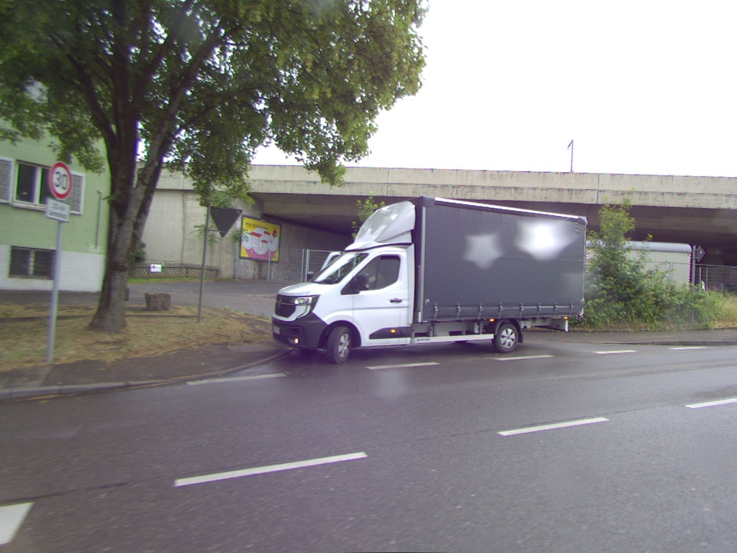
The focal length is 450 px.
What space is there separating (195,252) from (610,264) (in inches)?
999

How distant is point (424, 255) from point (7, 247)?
532 inches

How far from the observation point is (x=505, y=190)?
2681 cm

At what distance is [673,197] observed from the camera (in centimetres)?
2491

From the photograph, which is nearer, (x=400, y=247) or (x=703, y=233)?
(x=400, y=247)

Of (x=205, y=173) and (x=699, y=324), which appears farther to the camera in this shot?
(x=699, y=324)

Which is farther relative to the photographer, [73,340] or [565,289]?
[565,289]

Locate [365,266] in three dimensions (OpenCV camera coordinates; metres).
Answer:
(-0.04, -0.20, 9.13)

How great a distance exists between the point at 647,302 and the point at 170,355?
15.1 m

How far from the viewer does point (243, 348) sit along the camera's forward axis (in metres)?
9.37

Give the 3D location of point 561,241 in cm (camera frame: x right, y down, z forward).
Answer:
(480, -84, 1098)

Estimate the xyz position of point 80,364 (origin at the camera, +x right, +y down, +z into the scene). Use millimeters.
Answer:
(-4591, 1357, 7585)

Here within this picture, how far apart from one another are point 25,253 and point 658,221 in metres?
32.1

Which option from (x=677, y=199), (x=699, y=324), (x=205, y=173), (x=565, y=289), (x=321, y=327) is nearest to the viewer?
(x=321, y=327)

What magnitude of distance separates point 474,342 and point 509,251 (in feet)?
8.41

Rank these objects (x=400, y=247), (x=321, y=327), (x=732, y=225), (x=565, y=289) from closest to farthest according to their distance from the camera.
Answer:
1. (x=321, y=327)
2. (x=400, y=247)
3. (x=565, y=289)
4. (x=732, y=225)

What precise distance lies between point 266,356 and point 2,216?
11416mm

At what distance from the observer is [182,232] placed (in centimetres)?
3141

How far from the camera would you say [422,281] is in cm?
920

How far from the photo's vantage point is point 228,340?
984 cm

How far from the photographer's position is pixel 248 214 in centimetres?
3171

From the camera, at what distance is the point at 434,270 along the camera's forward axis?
30.7 ft

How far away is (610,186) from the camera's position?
25528 millimetres
